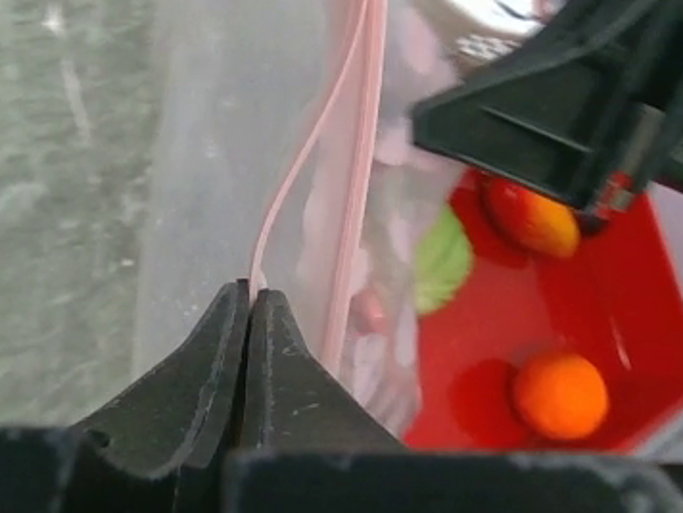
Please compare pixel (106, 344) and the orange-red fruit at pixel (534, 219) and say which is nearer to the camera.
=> Pixel (106, 344)
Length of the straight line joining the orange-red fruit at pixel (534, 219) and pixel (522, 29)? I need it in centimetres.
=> 21.0 cm
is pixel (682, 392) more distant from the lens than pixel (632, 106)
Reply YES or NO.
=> YES
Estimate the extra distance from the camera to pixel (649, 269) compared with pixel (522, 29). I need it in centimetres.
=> 25.6 cm
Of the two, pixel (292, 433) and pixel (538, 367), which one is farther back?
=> Pixel (538, 367)
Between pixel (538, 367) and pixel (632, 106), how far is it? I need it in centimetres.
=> 37.3 cm
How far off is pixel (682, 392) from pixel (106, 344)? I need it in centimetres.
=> 54.6 cm
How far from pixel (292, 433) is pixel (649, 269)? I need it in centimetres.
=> 76.2 cm
